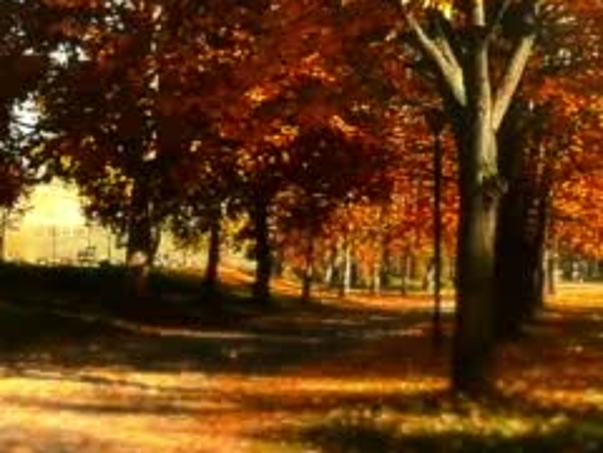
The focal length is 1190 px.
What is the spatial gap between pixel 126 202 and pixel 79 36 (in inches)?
246

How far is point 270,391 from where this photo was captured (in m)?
16.8

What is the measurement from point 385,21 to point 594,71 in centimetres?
573

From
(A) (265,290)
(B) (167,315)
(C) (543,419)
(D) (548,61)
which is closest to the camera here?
(C) (543,419)

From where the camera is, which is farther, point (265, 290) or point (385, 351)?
point (265, 290)

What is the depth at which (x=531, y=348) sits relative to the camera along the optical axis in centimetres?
2361

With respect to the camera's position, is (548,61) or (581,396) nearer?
(581,396)

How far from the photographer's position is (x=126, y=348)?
75.6 ft

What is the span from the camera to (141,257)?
3224 centimetres

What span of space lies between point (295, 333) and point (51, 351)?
10203mm

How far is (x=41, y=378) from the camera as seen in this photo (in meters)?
17.3

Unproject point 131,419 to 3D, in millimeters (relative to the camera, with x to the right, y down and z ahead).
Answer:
(-1930, 2180, 13503)

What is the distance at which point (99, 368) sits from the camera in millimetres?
19095

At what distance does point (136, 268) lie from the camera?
106ft

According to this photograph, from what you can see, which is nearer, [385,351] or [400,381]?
[400,381]

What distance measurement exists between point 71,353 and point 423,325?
18236 mm

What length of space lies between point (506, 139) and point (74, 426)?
12489 mm

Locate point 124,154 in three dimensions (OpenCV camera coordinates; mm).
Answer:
(-4211, -1698, 27947)

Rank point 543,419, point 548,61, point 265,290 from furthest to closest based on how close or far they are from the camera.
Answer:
point 265,290
point 548,61
point 543,419

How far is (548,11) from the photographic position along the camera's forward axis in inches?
842

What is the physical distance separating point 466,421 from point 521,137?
11391 mm

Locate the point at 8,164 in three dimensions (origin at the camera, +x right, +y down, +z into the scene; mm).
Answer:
(-7539, -1577, 30110)

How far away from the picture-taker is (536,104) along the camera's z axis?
83.5ft
